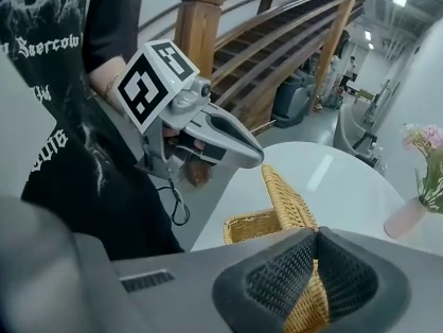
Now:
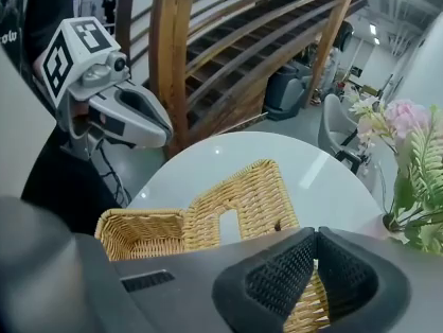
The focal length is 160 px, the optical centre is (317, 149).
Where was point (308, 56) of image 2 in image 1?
[310, 64]
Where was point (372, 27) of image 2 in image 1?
[367, 33]
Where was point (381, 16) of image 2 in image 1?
[376, 23]
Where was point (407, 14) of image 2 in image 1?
[402, 21]
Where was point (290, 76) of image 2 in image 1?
[297, 85]
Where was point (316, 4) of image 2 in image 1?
[321, 16]
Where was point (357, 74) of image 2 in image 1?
[353, 79]
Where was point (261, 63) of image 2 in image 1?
[271, 73]
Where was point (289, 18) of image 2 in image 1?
[298, 31]
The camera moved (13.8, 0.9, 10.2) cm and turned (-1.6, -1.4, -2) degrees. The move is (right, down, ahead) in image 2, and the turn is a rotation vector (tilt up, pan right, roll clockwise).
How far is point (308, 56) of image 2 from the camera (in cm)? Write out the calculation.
Match in image 1: (310, 64)
Lens distortion: too large to triangulate
Depth by eye ≈ 235.5 cm
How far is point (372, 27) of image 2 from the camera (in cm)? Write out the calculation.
Match in image 1: (367, 33)
Lens distortion: too large to triangulate
Depth by eye ≈ 302.1 cm
